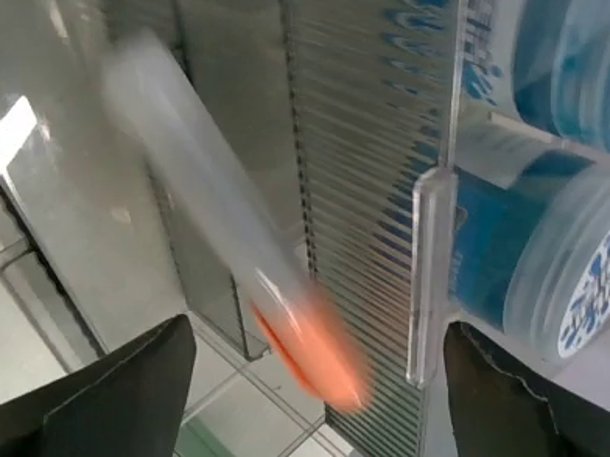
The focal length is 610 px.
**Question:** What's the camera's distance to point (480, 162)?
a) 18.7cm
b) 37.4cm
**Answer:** a

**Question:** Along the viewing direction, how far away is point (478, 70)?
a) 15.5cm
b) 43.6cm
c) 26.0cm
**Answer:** a

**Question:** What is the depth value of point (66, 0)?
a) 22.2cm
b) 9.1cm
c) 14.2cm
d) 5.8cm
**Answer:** a

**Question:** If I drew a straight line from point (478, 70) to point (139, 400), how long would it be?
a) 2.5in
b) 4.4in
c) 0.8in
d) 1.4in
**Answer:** b

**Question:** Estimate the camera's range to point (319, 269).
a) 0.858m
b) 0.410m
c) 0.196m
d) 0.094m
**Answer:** c

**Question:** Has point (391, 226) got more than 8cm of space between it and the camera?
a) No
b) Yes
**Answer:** b

